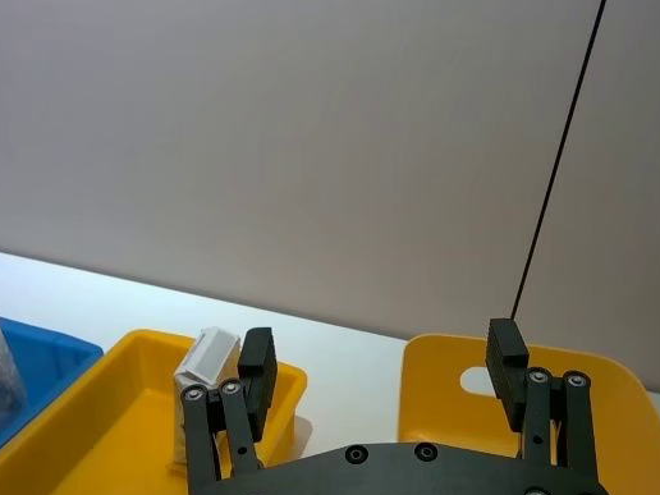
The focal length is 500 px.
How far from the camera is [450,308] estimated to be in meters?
0.59

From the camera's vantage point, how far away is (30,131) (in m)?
0.60

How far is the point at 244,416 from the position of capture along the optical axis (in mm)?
145

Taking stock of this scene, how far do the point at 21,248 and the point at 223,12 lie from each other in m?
0.43

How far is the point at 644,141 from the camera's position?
1.489ft

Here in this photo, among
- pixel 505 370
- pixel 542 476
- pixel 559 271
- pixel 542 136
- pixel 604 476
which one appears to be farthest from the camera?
pixel 559 271

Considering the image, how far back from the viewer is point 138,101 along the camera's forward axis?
557 mm

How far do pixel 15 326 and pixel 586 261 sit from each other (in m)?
0.56

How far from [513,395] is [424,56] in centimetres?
39.3

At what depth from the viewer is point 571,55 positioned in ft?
1.44

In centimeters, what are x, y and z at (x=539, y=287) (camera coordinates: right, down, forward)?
(23.5, 4.5, 55.1)

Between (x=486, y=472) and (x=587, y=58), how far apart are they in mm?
440

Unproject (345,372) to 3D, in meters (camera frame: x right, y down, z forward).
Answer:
(0.018, 0.139, 0.554)

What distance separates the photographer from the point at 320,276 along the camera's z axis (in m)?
0.61

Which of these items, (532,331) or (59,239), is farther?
(59,239)

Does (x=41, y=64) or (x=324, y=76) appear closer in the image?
(x=324, y=76)

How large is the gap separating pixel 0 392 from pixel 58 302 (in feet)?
0.71

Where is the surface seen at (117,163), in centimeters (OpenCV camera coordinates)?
(-24.6, -9.7, 59.9)

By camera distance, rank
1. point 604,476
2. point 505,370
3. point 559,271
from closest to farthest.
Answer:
point 505,370
point 604,476
point 559,271

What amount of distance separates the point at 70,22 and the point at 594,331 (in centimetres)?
65.6

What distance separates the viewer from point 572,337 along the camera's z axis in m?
0.57

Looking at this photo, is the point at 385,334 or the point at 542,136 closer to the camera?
the point at 542,136

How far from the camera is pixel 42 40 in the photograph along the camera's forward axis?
54.8 centimetres
